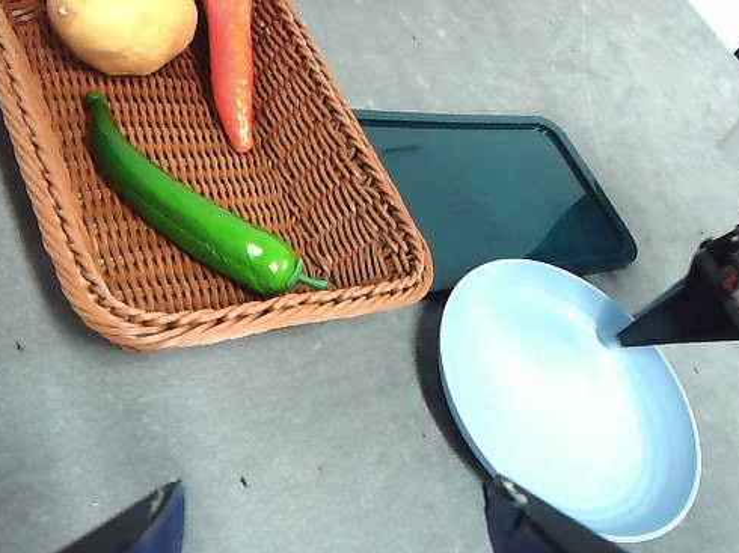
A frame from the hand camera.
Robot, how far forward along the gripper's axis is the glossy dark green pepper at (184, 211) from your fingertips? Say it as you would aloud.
Twenty-four centimetres
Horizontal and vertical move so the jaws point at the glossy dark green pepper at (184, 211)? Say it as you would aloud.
Left eight centimetres; up two centimetres
